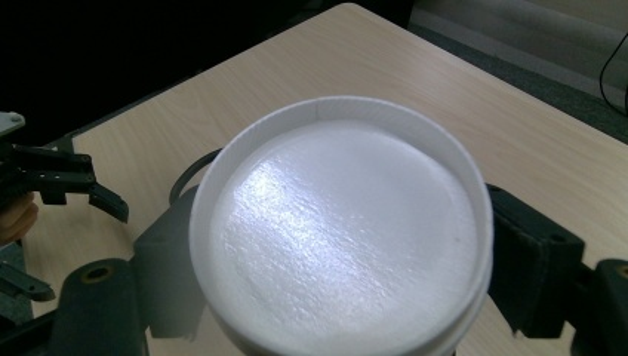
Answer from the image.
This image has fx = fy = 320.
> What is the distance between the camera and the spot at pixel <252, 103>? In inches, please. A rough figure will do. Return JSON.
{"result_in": 18}
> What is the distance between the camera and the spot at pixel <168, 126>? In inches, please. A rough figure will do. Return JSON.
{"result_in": 18}
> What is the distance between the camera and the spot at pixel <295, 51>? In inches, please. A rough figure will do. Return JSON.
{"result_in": 21}
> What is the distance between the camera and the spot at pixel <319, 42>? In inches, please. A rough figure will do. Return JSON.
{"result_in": 21}
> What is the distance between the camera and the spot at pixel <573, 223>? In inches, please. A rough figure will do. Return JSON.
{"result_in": 12}
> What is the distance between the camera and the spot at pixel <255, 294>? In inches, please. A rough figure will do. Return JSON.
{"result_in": 3}
